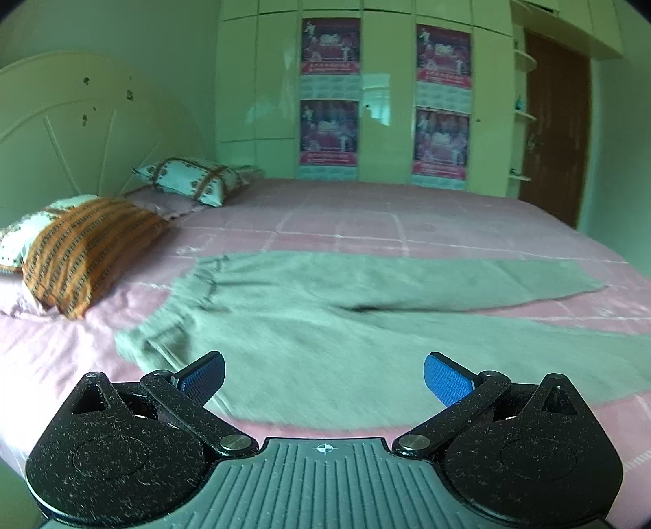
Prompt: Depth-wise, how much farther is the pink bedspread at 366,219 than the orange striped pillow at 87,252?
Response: Approximately 0.36 m

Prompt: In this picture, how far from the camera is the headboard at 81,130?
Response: Approximately 0.76 m

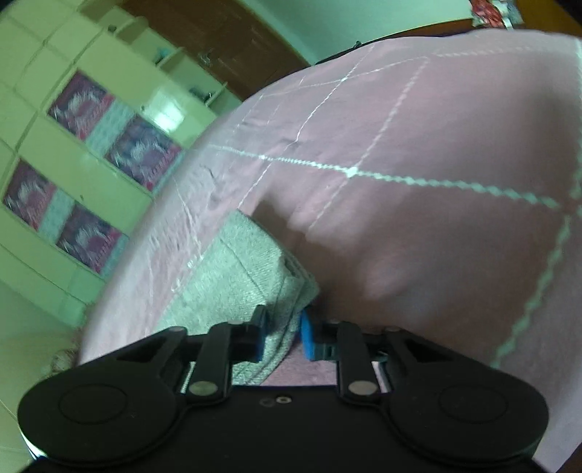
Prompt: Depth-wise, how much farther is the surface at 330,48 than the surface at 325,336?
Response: Approximately 2.03 m

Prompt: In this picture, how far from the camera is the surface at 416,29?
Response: Approximately 1.43 m

